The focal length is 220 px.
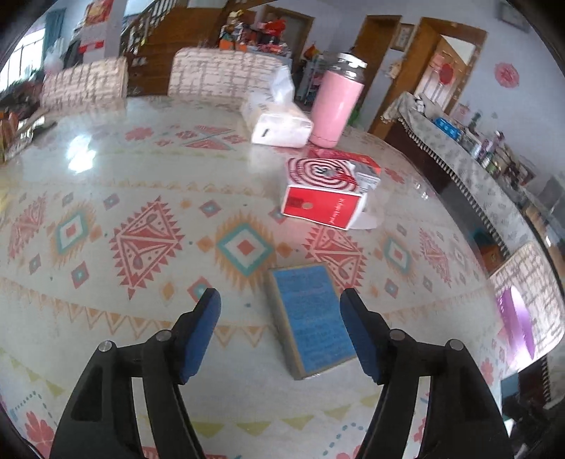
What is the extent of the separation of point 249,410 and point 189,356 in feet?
0.27

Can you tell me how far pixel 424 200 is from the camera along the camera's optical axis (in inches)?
15.28

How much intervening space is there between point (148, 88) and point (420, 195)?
3236mm

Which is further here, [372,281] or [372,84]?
[372,84]

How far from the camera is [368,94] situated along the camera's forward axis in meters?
2.38

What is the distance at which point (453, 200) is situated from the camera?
1369 mm

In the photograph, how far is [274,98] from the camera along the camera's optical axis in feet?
1.01

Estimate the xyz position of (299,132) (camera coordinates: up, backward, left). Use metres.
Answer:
(0.163, -0.319, -0.029)

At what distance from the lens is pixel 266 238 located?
206 millimetres

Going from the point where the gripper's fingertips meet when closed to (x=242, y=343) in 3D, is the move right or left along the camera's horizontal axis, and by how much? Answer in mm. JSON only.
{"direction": "left", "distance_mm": 27}

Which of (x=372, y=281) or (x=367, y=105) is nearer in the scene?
(x=372, y=281)

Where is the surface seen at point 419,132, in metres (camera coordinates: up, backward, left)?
(0.701, -1.147, -0.950)

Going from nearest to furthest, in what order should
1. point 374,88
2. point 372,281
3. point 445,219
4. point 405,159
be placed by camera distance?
1. point 372,281
2. point 445,219
3. point 405,159
4. point 374,88

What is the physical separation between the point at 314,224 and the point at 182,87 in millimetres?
764

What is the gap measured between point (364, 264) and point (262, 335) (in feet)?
0.44

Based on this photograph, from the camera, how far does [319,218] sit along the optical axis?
9.09 inches

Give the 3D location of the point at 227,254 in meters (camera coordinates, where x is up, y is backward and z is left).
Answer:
(-0.016, -0.183, 0.047)

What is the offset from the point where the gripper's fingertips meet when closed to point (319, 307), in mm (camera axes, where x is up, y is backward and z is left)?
(-19, -23, -29)

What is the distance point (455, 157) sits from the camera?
90.7 cm

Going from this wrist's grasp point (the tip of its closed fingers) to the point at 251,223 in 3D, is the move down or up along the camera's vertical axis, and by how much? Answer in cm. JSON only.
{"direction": "up", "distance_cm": 4.6}

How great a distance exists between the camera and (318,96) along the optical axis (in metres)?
0.32

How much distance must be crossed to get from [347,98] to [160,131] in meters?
0.32

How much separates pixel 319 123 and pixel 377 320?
354 mm

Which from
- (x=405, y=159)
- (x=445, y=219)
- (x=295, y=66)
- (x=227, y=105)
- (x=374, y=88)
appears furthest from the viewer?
(x=295, y=66)

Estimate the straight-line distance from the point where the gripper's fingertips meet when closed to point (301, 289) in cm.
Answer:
3.3

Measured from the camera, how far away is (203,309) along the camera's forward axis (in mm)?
89

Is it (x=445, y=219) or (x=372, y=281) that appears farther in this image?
(x=445, y=219)
